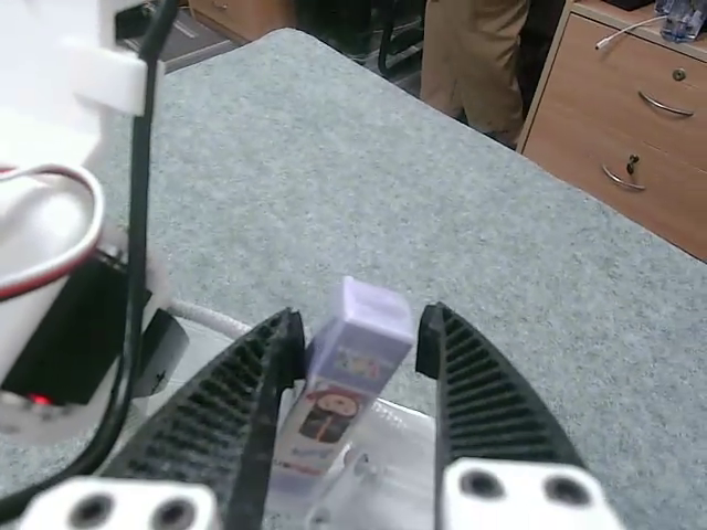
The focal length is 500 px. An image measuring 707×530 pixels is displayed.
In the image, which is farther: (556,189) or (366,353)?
(556,189)

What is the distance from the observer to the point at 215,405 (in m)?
0.10

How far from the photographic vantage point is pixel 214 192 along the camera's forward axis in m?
0.46

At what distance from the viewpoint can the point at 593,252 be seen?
0.42 metres

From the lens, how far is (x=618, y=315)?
1.250 feet

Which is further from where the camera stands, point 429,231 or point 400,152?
point 400,152

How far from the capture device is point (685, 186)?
0.99 metres

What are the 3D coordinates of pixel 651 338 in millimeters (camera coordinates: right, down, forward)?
(222, 58, 368)

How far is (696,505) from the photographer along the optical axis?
29.3cm

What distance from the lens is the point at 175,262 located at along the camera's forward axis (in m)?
0.41

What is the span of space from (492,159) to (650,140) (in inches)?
26.63

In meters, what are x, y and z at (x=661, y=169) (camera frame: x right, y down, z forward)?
(0.627, -0.179, 1.007)

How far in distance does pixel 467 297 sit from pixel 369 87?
1.005ft

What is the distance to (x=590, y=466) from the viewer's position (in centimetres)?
30.7

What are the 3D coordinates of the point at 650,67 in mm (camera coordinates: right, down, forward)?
(545, -345, 905)

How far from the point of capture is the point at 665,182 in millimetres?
1016

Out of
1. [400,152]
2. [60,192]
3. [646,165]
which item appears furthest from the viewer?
[646,165]

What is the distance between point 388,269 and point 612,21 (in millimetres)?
785

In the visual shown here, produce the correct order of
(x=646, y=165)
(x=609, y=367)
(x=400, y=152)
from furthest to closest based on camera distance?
(x=646, y=165)
(x=400, y=152)
(x=609, y=367)

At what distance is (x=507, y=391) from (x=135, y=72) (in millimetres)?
108

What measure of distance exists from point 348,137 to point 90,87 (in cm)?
41.1

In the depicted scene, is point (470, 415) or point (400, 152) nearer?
point (470, 415)

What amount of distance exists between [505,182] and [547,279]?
118mm
